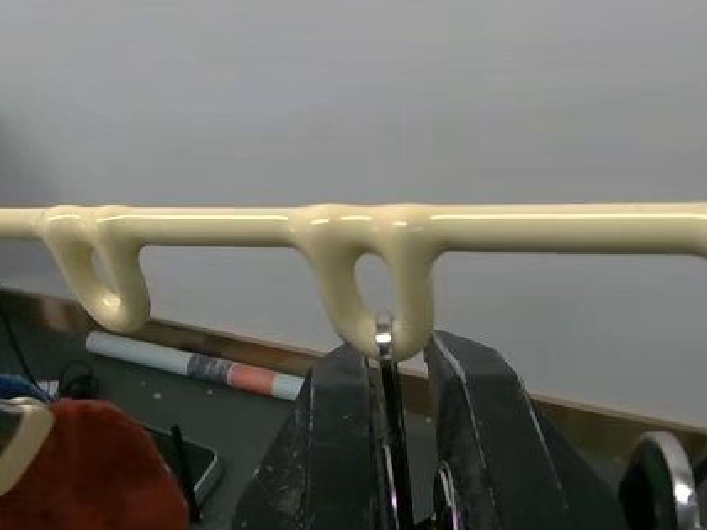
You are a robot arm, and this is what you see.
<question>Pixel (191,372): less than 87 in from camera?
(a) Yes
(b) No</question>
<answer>a</answer>
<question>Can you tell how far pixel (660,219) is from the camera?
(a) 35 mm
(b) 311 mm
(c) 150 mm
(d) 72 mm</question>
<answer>d</answer>
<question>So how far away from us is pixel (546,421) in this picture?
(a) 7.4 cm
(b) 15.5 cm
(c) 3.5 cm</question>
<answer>a</answer>
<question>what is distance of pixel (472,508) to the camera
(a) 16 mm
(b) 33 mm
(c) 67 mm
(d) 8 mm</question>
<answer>c</answer>
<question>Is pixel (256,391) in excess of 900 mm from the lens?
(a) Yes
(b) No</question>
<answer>a</answer>
